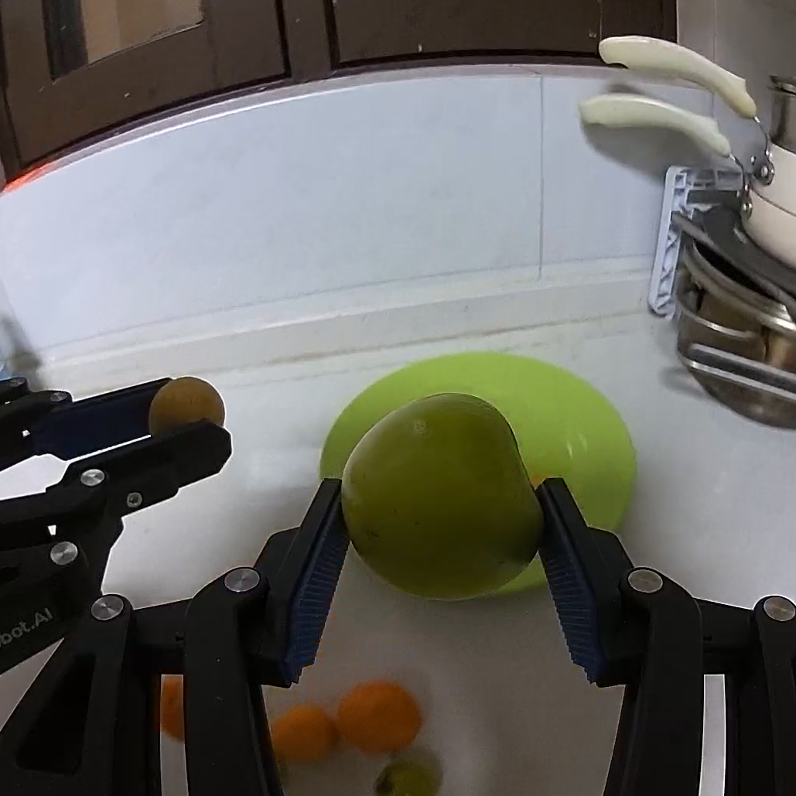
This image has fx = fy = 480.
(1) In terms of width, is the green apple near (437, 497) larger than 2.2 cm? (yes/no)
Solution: Yes.
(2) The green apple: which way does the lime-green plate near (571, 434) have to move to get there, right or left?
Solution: left
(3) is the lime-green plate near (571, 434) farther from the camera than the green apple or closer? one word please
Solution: farther
